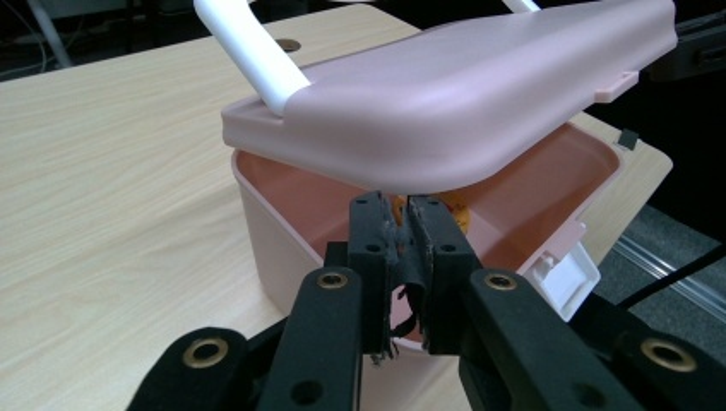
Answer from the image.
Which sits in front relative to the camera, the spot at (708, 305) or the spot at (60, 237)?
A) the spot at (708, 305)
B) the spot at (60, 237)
B
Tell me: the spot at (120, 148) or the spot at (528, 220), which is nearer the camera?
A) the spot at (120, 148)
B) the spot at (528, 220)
B
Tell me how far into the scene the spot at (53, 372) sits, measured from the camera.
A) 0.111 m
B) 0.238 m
B
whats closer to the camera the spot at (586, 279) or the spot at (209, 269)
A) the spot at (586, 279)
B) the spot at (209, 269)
A
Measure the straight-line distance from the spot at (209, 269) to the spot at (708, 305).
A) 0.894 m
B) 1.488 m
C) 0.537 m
B
